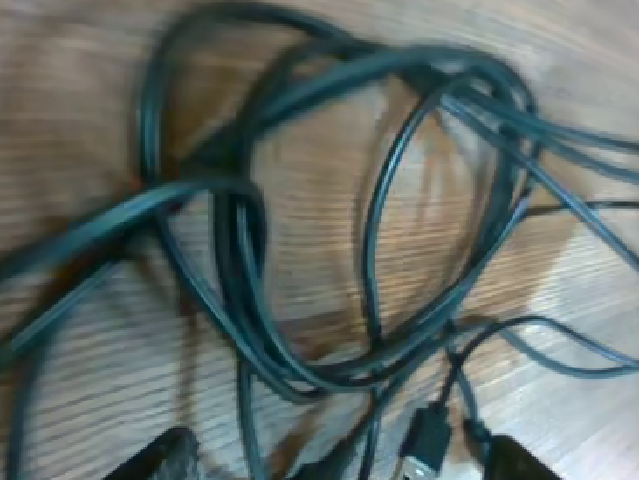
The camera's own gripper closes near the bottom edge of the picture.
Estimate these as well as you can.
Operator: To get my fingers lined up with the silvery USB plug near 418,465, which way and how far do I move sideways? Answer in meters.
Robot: Right: 0.024 meters
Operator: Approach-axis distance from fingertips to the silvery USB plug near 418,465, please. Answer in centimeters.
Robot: 6.6 centimeters
